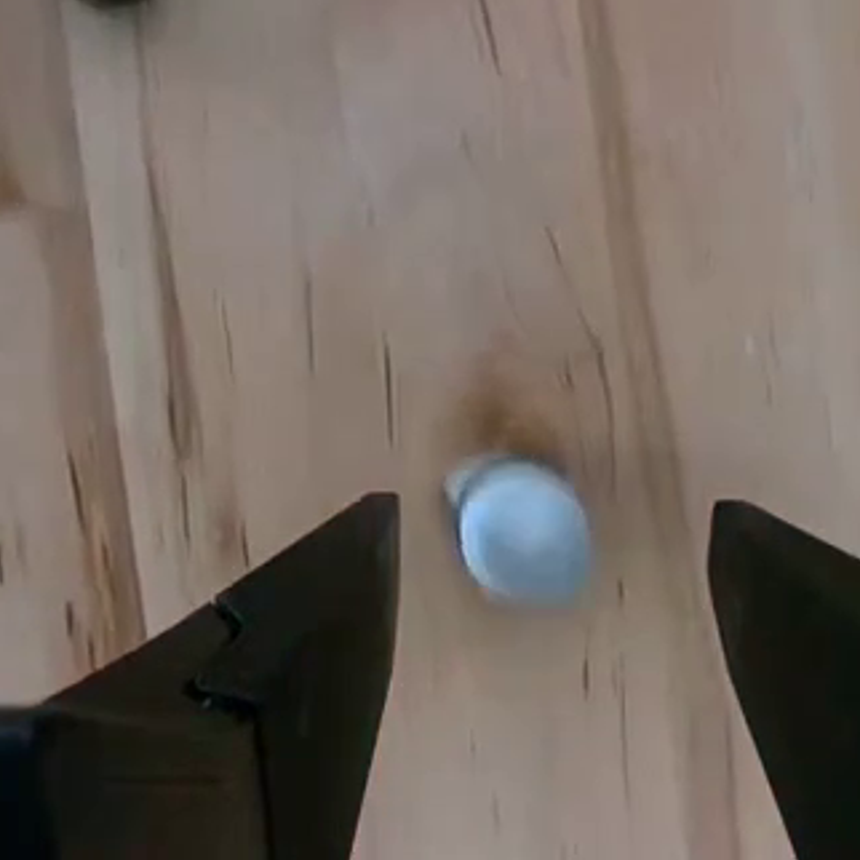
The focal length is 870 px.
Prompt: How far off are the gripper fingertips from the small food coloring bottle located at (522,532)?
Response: 0.7 cm

